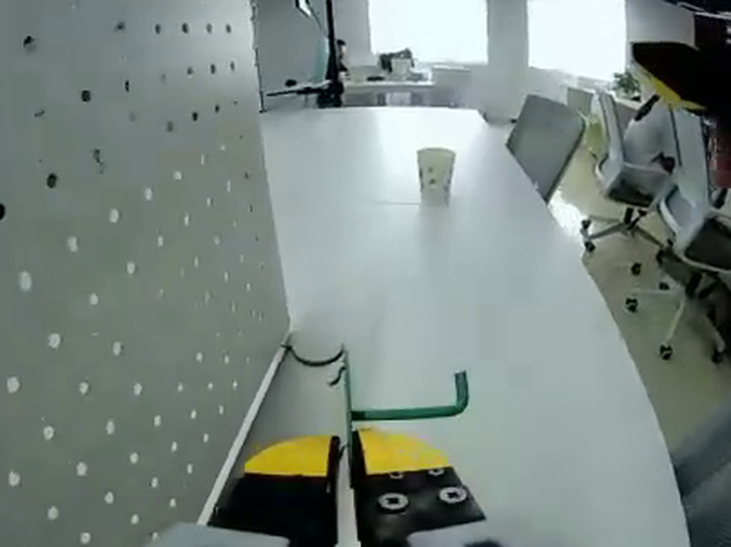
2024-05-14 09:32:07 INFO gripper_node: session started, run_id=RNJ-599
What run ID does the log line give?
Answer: The log line gives the run ID as RNJ-599.
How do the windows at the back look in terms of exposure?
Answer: They are overexposed and appear as bright white areas.
Work out which of the paper cup at pixel 436,174 and the spot at pixel 554,201 is closer to the camera. Answer in a sentence.
Answer: Pretty sure it's the paper cup at pixel 436,174.
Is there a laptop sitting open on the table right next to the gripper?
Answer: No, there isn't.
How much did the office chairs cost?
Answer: Can't tell from the photo.
